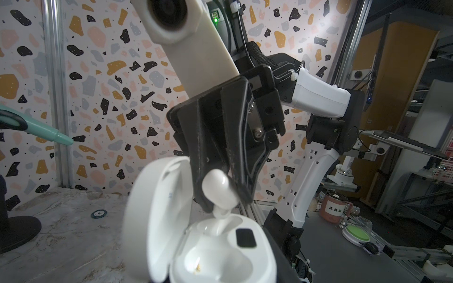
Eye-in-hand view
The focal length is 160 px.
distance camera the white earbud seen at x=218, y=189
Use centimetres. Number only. 7.5
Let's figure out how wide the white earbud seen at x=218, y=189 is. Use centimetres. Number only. 1.3
